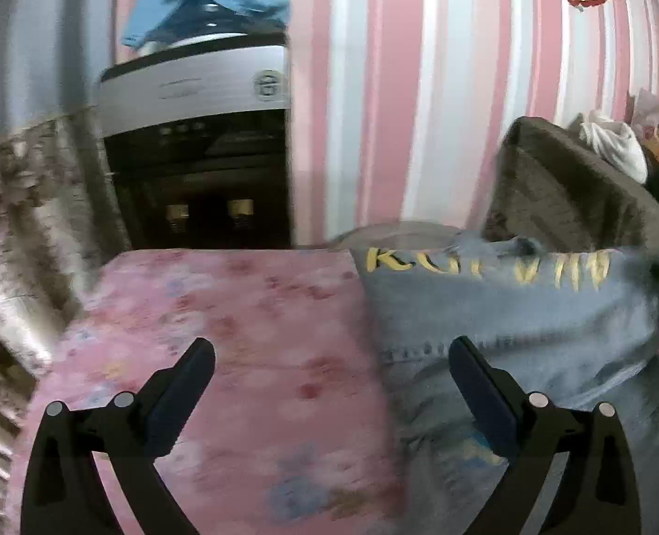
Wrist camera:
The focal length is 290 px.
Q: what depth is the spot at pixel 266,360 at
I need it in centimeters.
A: approximately 24.5 centimeters
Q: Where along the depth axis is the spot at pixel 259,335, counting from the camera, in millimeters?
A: approximately 268 millimeters
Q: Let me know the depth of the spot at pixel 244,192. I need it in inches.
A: approximately 19.7 inches
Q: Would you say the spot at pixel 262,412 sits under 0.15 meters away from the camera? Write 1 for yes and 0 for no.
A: 0
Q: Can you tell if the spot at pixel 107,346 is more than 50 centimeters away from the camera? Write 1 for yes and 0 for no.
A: 0
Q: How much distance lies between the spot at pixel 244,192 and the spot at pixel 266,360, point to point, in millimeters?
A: approximately 353 millimeters
